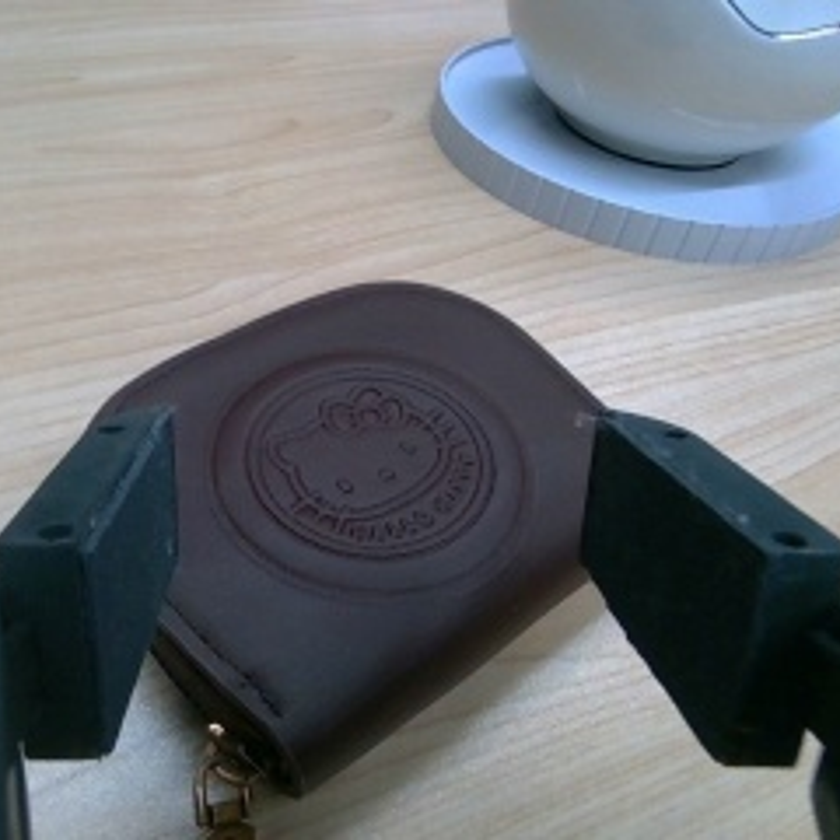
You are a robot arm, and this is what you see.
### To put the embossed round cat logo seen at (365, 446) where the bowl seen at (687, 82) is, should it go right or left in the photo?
Right

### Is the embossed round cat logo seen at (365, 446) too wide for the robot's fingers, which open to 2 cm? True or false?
True

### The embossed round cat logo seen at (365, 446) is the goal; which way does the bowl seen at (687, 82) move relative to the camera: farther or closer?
Closer

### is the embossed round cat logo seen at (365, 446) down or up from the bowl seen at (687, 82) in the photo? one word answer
Down

